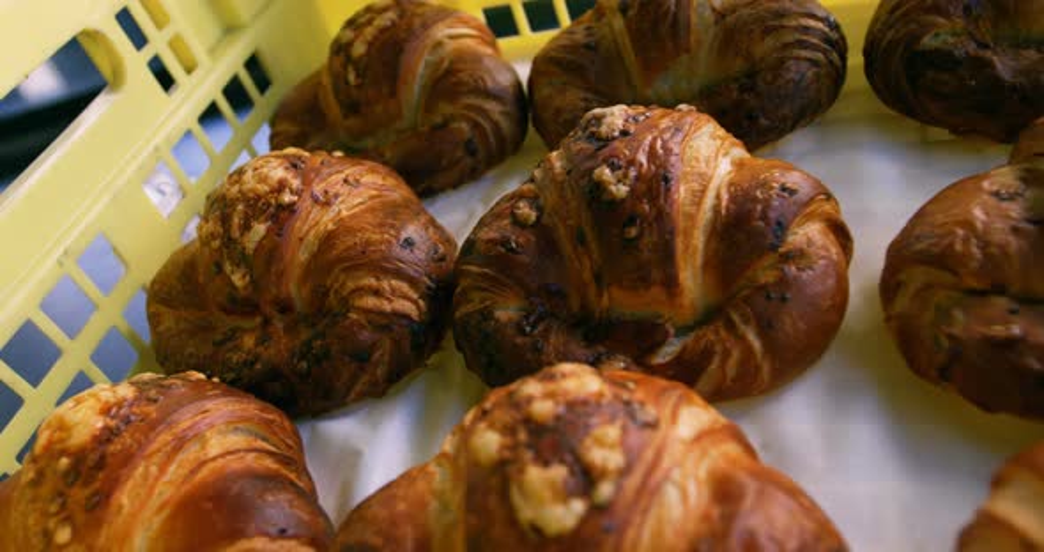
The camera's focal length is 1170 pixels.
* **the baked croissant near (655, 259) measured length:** 0.125 m
